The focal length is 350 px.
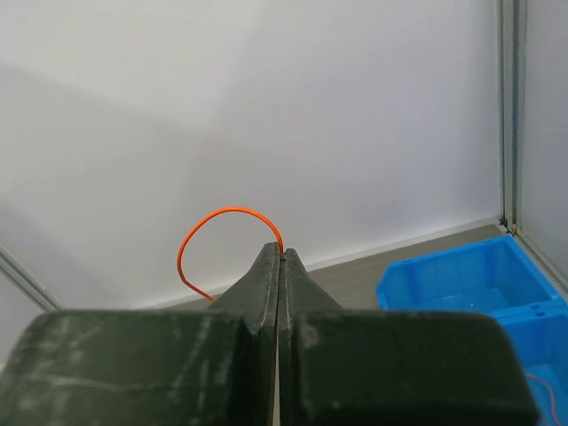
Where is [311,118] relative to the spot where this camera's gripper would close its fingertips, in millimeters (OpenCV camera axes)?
(53, -200, 523)

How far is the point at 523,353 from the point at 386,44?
0.530 meters

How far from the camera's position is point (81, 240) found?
84.1cm

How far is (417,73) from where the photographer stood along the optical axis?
0.624 metres

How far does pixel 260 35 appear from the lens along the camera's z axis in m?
0.596

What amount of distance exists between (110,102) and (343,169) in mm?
477

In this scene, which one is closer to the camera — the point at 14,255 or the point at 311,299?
the point at 311,299

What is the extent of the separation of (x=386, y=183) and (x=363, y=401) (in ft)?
2.463

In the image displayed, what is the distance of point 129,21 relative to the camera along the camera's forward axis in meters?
0.586

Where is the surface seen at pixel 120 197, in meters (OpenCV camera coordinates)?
(-0.370, -0.034, 0.775)

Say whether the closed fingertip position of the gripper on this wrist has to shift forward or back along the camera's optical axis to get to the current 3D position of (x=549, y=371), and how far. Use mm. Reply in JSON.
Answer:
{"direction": "forward", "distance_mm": 339}

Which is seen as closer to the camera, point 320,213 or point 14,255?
point 320,213

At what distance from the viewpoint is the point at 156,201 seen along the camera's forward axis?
0.778 meters

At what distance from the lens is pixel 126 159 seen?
72.4cm

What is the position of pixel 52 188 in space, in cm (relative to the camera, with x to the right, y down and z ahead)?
(-51.7, -5.3, 76.5)

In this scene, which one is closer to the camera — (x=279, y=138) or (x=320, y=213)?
(x=279, y=138)

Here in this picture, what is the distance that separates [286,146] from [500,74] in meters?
0.408

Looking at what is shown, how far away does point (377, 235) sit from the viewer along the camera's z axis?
82.1 centimetres

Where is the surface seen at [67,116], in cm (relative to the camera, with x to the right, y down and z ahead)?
(-42.9, -18.9, 67.6)

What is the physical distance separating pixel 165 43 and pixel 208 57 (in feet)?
0.249

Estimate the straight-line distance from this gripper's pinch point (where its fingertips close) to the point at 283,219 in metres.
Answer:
0.651

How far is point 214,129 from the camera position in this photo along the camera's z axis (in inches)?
27.04

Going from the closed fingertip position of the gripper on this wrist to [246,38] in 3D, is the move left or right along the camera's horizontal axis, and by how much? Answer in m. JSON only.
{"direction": "left", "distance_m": 0.065}

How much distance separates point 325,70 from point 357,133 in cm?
13.7

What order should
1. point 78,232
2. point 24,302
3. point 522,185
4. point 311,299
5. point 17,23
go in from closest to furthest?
1. point 311,299
2. point 17,23
3. point 522,185
4. point 78,232
5. point 24,302

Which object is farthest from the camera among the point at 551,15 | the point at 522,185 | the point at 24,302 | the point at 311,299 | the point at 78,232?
the point at 24,302

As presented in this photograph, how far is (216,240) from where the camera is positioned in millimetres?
836
